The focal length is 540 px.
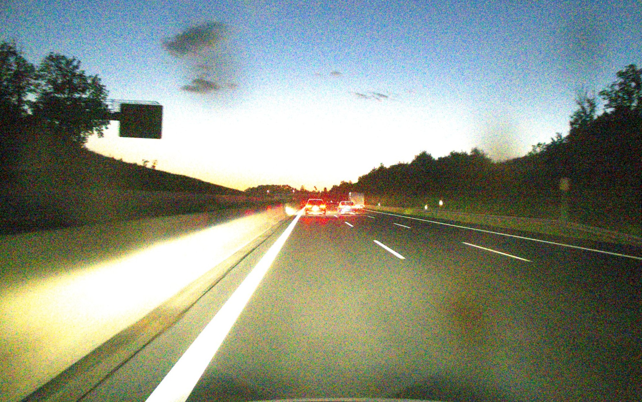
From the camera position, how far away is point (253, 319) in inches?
273

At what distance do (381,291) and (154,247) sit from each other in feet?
12.5

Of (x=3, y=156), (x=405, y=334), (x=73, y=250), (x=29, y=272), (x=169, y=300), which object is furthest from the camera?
(x=3, y=156)

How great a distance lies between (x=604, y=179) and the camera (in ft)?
118

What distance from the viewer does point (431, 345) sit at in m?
5.80

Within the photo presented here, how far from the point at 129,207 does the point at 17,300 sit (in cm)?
824

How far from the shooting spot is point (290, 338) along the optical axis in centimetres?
611

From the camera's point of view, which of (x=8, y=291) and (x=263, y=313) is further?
(x=263, y=313)

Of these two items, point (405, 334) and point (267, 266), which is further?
point (267, 266)

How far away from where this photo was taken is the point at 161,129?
48.0m

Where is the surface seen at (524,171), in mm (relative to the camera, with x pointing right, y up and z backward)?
(22638, 2876, -61756)

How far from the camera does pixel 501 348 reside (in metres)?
5.79

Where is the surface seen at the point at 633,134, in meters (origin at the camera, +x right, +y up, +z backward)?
(25.04, 4.90, -43.97)

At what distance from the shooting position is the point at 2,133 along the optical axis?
190 ft

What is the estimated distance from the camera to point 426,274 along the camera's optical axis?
11.5m

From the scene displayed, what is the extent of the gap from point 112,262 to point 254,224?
16.0 meters

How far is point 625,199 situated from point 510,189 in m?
24.7

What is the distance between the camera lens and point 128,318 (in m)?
6.45

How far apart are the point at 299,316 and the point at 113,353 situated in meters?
2.52

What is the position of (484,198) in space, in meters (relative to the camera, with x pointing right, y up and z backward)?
(16.27, -0.10, -55.49)

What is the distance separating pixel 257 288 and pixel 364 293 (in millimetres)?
1866

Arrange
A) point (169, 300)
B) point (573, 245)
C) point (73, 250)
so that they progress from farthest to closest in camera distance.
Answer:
point (573, 245), point (169, 300), point (73, 250)

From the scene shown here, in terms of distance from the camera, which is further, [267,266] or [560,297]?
[267,266]
